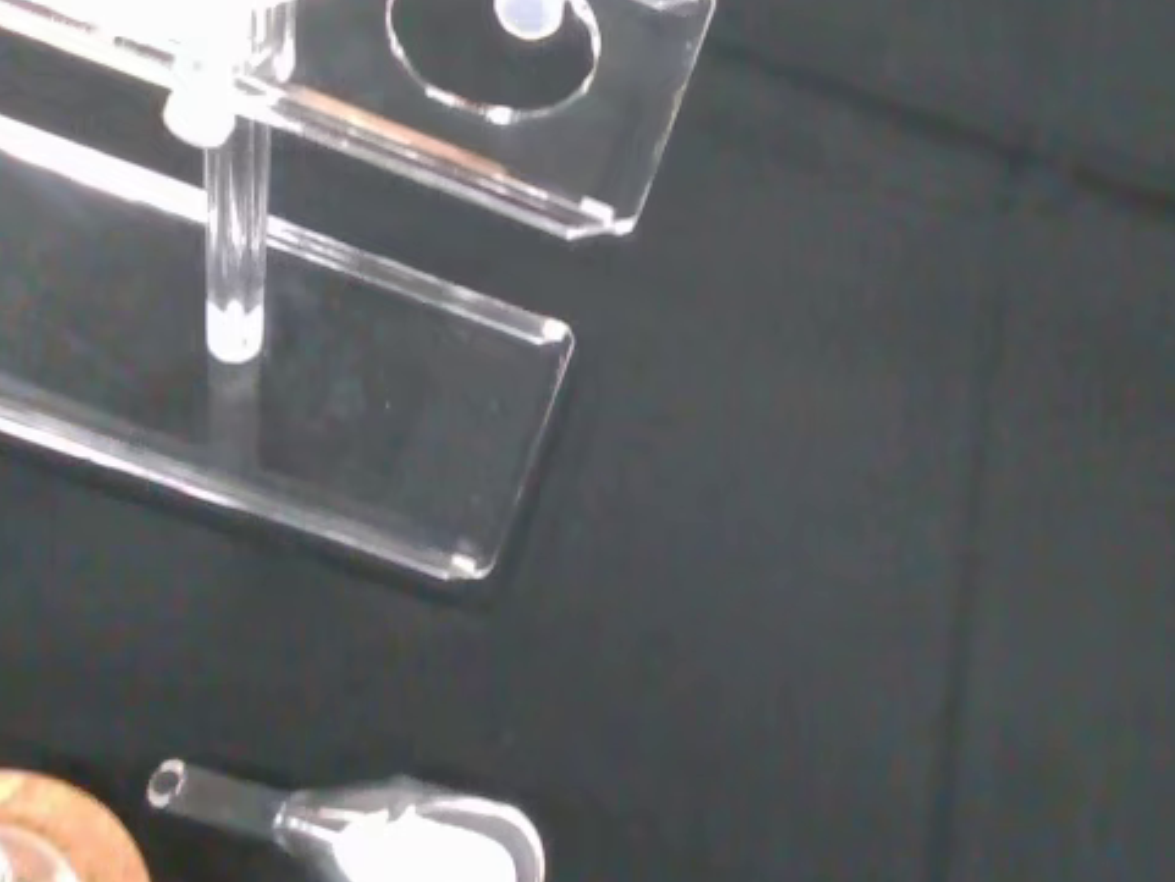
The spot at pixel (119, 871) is 29 mm above the table.
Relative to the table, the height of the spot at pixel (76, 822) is 29 mm.
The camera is 437 mm above the table.
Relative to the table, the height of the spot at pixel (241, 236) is 63 mm.
